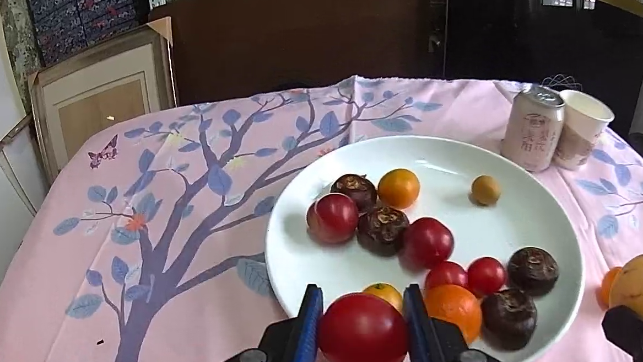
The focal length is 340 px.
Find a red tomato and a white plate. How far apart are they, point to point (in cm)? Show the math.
Red tomato: at (364, 334), depth ≈ 10.4 cm
White plate: at (532, 213), depth ≈ 29.4 cm
Offset across the image ≈ 16.6 cm
Depth offset = 29.4 - 10.4 = 19.0 cm
Total distance = sqrt(offset across the image^2 + depth offset^2) = sqrt(16.6^2 + 19.0^2) = 25.2 cm
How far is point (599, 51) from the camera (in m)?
0.94
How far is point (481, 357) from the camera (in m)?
0.08
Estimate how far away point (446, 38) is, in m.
0.92
